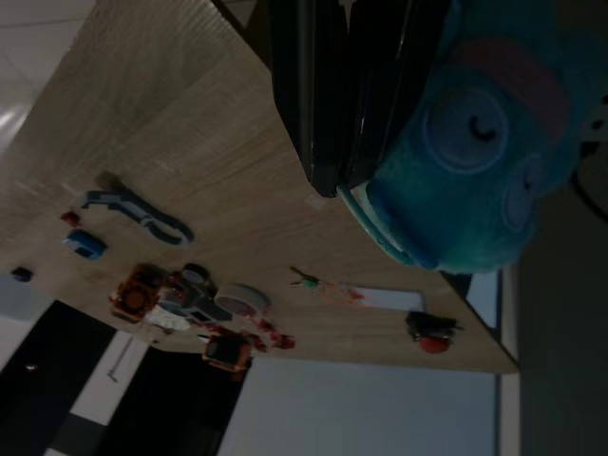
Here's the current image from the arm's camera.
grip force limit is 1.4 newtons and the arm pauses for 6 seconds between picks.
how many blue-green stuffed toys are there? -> there's just one blue-green stuffed toy.
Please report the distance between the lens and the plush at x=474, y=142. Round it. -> The camera is 10 centimeters from the plush at x=474, y=142.
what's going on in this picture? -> a dim, tilted view shows a dark gripper by a teal plush toy over a wooden table with various small items scattered on it.
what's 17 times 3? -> it's 51
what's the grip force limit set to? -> the grip force limit is 1.4 newtons.
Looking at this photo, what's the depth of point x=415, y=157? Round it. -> Close to 10 centimeters.
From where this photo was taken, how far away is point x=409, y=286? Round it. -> Approximately 48 centimeters.
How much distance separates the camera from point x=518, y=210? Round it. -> About 11 centimeters from the camera.
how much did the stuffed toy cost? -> i can't tell the price of the toy from a photo.
